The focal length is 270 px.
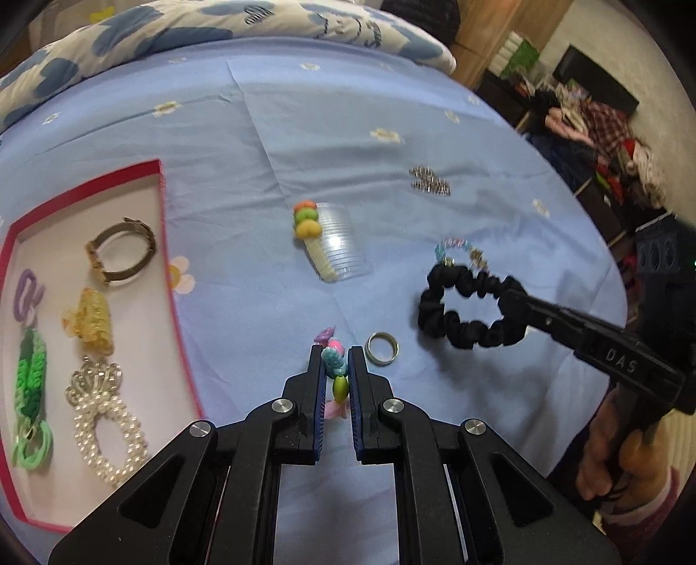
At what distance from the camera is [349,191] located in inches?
10.36

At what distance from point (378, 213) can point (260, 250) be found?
0.404 ft

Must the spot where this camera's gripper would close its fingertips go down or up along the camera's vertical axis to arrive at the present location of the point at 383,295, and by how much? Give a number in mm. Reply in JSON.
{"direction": "up", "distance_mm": 28}

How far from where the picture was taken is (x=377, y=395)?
89 millimetres

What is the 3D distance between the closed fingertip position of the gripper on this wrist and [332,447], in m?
0.063

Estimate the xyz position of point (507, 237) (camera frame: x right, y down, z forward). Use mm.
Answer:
(229, -65, 302)

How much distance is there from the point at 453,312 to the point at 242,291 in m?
0.159

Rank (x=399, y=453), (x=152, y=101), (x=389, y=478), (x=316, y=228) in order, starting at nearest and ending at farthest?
(x=399, y=453), (x=389, y=478), (x=316, y=228), (x=152, y=101)

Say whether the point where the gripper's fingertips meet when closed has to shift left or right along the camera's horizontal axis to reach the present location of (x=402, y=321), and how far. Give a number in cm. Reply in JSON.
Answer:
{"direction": "right", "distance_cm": 5.1}

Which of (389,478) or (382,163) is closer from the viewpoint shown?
(389,478)

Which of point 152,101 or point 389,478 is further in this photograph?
point 152,101

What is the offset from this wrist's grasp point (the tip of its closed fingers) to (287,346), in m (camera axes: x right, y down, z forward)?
(-0.031, 0.004, 0.040)

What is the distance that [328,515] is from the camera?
115mm

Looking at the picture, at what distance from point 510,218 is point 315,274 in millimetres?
319

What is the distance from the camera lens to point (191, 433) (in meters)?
0.063

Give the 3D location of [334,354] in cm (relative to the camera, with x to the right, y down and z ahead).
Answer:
(-0.1, 3.1, 12.0)

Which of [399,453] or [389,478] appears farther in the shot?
[389,478]

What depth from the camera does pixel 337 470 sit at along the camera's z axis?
13.3cm

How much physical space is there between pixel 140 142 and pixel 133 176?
91mm

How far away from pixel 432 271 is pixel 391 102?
42.6 centimetres

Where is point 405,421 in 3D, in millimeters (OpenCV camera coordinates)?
(21, 41, 73)

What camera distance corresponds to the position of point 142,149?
226 millimetres

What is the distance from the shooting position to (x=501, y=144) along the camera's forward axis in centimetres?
51.6

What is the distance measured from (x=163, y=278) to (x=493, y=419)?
27.6 cm

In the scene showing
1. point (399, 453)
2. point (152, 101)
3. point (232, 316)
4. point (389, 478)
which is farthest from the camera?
point (152, 101)

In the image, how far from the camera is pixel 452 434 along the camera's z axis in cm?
7.0

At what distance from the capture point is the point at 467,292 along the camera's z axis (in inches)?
7.21
